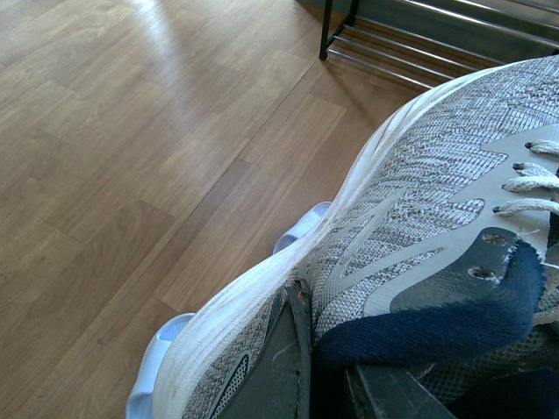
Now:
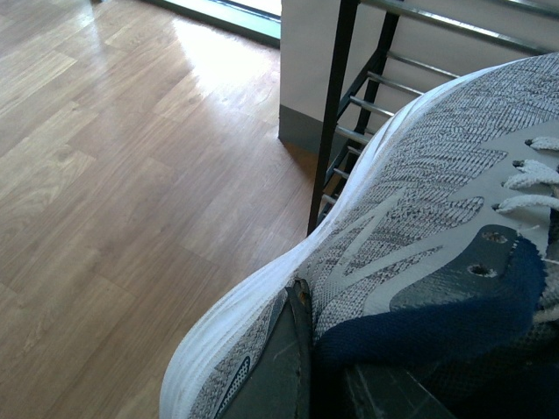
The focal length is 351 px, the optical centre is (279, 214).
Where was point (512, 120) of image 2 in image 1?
moved
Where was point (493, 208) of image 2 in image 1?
moved
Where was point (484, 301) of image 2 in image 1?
on the gripper
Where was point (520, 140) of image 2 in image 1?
moved
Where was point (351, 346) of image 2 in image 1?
on the gripper
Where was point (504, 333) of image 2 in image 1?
on the gripper
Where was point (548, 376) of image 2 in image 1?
on the gripper
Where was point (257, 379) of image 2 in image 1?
on the gripper
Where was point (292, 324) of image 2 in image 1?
on the gripper
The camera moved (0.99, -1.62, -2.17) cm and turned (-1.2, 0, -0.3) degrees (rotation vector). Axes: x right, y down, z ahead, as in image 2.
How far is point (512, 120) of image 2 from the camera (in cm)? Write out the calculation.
Same point in image 1: it moved, so can't triangulate
Depth: about 12.0 cm
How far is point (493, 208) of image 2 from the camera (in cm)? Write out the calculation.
Same point in image 1: it moved, so can't triangulate
Depth: about 8.9 cm
